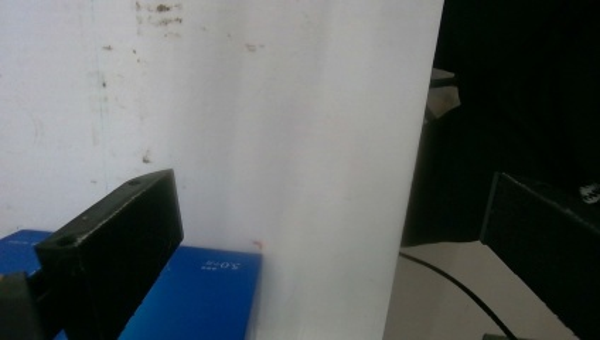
Prompt: Can you tell how far the blue box at column 201, row 293 is from the camera, in centimetres? No need to be exact. Leave out the unit.
Response: 25

Prompt: please estimate depth for the spot at column 299, row 85
In centimetres, please. No need to be exact. Leave out the unit.
Response: 28

Prompt: Depth to the spot at column 293, row 77, please. In centimetres, please. No need to be exact. Leave out the unit.
Response: 27

Prompt: How far is the spot at column 387, row 64 away from the blue box at column 201, row 293, in centimetres? No need to be exact. Leave out the unit.
Response: 25

